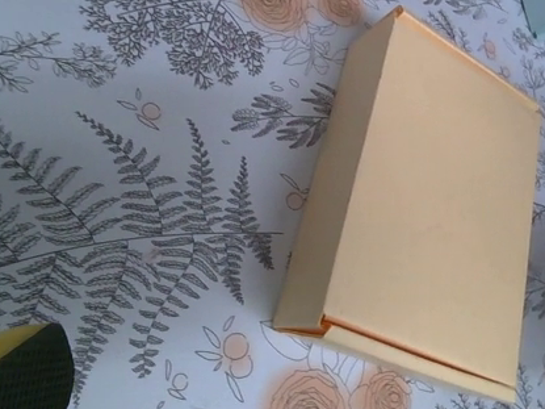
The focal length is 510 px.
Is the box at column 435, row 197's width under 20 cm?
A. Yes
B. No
A. Yes
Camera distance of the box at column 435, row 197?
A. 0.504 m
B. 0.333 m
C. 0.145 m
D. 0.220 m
D. 0.220 m
